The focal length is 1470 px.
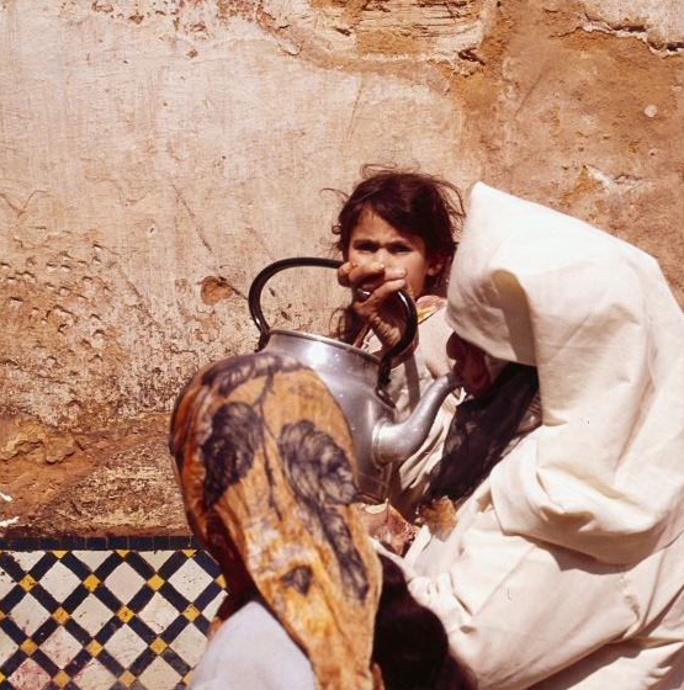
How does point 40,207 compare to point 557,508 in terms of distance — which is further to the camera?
point 40,207

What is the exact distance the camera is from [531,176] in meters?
3.99

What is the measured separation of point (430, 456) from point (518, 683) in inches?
24.9

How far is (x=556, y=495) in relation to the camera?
7.31ft

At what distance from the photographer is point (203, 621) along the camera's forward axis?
12.5ft

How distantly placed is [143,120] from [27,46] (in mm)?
371

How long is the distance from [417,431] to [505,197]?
0.44 metres

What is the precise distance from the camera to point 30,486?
398cm

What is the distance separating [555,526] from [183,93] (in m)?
2.15

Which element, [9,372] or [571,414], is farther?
[9,372]

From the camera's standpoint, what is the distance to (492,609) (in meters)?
2.24

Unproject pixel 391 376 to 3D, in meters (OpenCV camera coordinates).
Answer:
(0.11, 0.07, 3.21)

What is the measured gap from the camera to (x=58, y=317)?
158 inches

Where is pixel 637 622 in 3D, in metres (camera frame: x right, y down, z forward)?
(0.47, 0.44, 2.34)

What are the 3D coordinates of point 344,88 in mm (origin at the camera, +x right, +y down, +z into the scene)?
(6, -693, 4018)

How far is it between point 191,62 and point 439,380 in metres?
1.69

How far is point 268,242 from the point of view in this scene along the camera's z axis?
399 centimetres

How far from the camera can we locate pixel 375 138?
4.00 m

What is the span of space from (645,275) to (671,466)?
1.08ft

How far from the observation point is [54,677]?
12.6ft
